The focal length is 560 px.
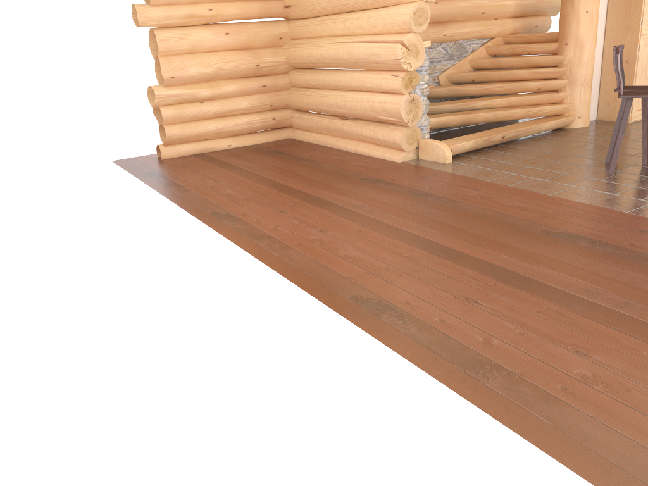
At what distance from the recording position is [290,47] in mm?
9330

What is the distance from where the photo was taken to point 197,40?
875 centimetres

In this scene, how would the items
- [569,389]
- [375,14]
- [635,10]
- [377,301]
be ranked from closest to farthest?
1. [569,389]
2. [377,301]
3. [375,14]
4. [635,10]

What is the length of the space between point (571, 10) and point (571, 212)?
15.9 ft

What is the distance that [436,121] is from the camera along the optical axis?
25.9ft

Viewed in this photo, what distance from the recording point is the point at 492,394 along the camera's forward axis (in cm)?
270

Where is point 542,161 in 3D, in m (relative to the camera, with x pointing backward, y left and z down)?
(-7.01, -2.72, -1.02)

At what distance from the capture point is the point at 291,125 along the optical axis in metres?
10.0

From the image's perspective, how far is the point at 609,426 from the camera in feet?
7.99

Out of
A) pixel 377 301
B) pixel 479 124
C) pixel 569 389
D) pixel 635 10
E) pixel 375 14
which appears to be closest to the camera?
pixel 569 389

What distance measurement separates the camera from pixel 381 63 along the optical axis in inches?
291

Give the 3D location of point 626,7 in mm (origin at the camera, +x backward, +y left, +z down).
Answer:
(-8620, -4641, -3621)

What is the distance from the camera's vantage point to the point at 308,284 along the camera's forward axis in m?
4.06

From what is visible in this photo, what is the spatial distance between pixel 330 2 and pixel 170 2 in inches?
94.8

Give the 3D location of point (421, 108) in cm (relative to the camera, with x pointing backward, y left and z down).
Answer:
(-740, -129, -177)

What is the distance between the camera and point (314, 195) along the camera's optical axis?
6.29 m

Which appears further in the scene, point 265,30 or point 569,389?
point 265,30

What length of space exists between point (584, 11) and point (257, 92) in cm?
523

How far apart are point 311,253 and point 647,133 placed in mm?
4373

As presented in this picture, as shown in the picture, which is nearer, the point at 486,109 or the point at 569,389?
the point at 569,389

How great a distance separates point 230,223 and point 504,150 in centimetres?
422

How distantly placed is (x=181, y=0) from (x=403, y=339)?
7.19 m
